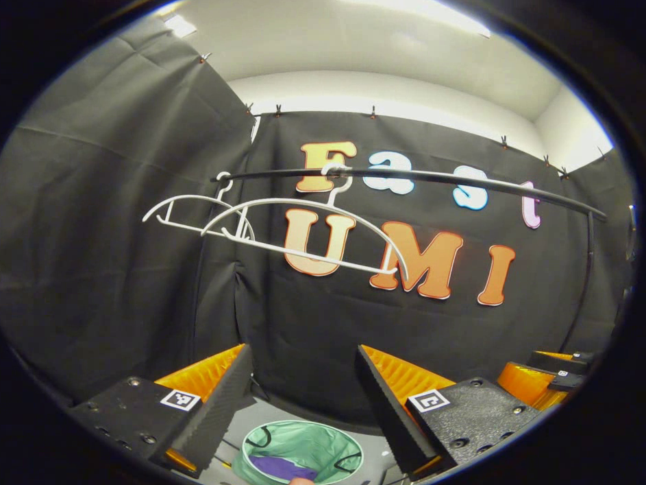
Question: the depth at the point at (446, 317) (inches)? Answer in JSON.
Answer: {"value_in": 26.2}

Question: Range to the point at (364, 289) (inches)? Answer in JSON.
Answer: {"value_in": 30.4}

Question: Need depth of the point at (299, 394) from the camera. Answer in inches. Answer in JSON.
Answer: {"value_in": 31.3}

